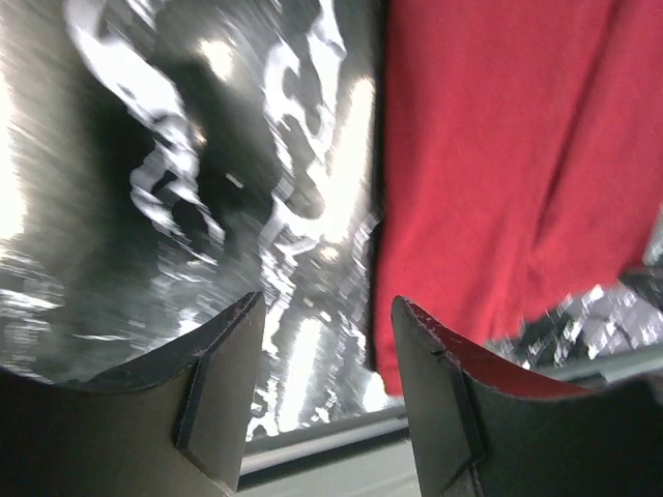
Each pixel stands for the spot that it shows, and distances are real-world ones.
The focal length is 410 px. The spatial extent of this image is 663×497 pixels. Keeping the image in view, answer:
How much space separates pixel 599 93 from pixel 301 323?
7.71 inches

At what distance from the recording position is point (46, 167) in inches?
4.60

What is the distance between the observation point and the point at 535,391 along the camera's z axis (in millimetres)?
64

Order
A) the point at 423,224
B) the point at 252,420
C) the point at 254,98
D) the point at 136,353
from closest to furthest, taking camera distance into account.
the point at 254,98, the point at 136,353, the point at 423,224, the point at 252,420

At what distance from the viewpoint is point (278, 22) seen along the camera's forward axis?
126mm

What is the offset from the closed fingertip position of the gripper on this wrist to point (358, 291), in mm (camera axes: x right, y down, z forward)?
(15, 0, 52)

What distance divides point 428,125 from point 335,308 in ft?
0.309

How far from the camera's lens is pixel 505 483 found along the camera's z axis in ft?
0.198

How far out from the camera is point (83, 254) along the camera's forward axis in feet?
0.437

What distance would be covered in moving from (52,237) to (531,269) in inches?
9.93

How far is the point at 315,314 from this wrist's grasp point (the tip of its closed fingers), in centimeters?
4.8

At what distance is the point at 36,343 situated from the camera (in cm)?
14.0

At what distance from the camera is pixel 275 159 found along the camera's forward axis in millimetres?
148

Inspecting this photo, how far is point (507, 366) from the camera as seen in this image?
3.30 inches

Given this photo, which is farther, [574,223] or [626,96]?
[574,223]

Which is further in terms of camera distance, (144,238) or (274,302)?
(274,302)

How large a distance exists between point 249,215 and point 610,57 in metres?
0.196

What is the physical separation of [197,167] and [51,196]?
0.044 metres

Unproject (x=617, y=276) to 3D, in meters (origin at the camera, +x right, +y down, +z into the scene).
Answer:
(0.220, 0.019, 0.309)

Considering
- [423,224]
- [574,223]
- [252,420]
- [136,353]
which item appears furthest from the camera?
[574,223]

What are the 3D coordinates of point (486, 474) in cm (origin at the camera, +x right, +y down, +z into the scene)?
(2.5, 3.6, 6.6)

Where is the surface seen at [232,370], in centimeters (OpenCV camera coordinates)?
(-2.6, 3.1, 10.5)

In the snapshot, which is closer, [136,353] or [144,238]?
[144,238]

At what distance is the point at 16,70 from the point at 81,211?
0.041 m

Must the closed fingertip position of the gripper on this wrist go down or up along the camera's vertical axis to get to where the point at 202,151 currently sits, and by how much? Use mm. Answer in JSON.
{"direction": "up", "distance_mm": 53}

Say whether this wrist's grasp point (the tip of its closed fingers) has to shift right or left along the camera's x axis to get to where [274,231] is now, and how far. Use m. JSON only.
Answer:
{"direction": "left", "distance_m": 0.022}

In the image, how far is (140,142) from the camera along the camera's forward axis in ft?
0.410
